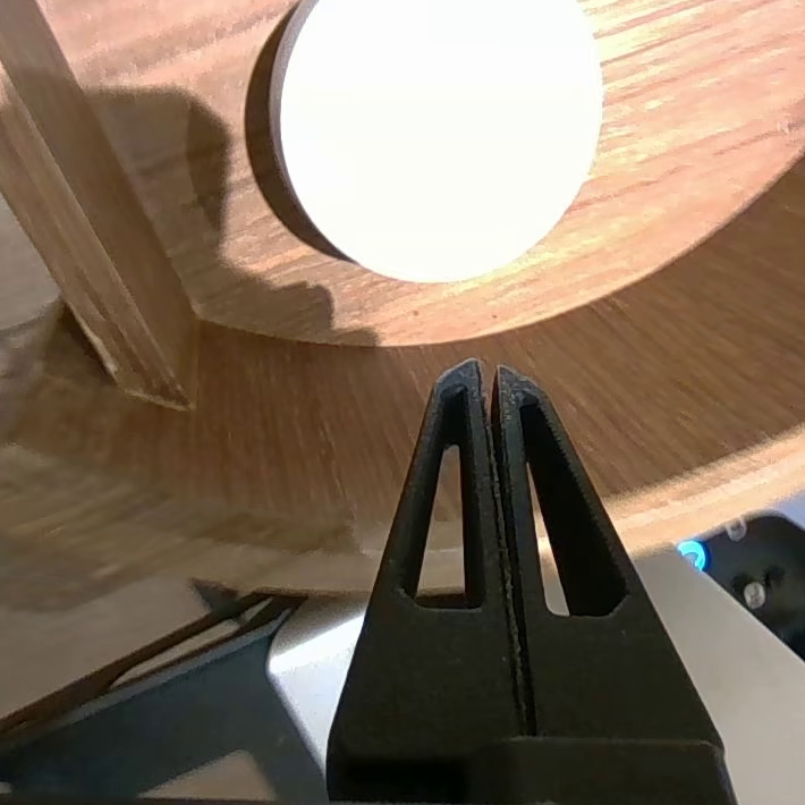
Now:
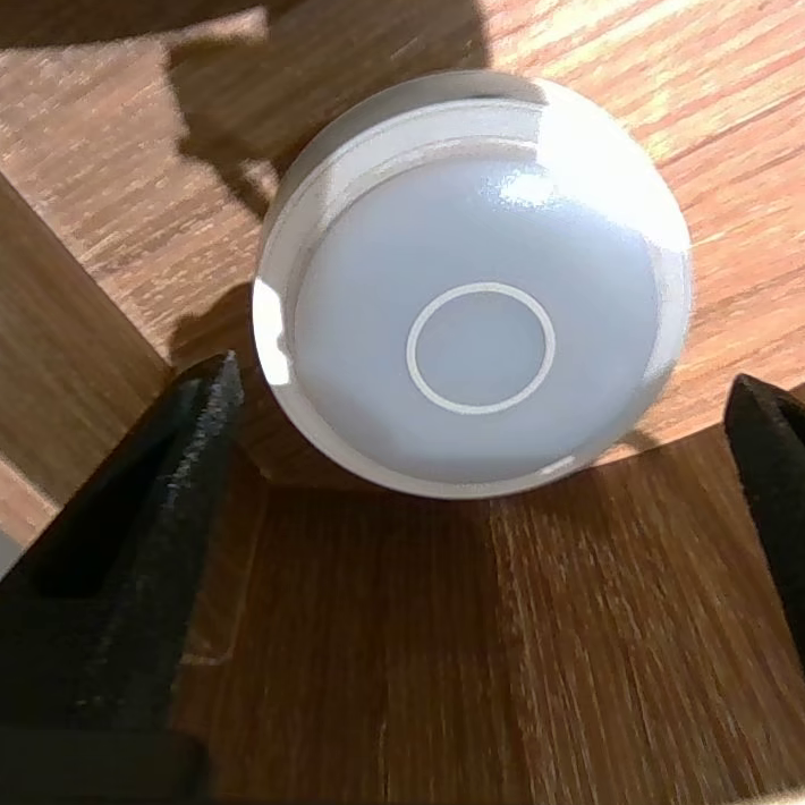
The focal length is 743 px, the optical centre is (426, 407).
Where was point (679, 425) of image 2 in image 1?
[543, 306]
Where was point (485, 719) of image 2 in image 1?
[412, 469]
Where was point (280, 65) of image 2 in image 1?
out of view
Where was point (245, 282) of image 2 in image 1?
[216, 115]
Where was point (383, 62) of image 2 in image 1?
out of view
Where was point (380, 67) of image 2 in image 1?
out of view
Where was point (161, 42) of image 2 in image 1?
out of view
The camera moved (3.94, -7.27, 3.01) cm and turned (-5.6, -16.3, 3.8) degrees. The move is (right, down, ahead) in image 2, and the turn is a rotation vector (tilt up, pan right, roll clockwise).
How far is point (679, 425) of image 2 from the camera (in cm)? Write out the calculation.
In image 1: (543, 306)
Lens distortion: small
Without the rotation = (543, 306) rotated by (5.6, 16.3, -3.8) degrees = (771, 201)
Disparity in y = 201 - 425 = -224 px
Pixels from centre = 201 - 407 = -206 px
Depth = (focal length * move down - pixels from centre * move ahead) / disparity = (743 * (-7.27) - (-206) * 3.01) / (-224) = (-5401.61 - (-620.06)) / (-224) = -4781.55 / (-224) = 21.3 cm
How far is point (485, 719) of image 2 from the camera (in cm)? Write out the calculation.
In image 1: (412, 469)
Lens distortion: small
Without the rotation = (412, 469) rotated by (5.6, 16.3, -3.8) degrees = (630, 390)
Disparity in y = 390 - 719 = -329 px
Pixels from centre = 390 - 407 = -17 px
Depth = (focal length * move down - pixels from centre * move ahead) / disparity = (743 * (-7.27) - (-17) * 3.01) / (-329) = (-5401.61 - (-51.17)) / (-329) = -5350.44 / (-329) = 16.3 cm
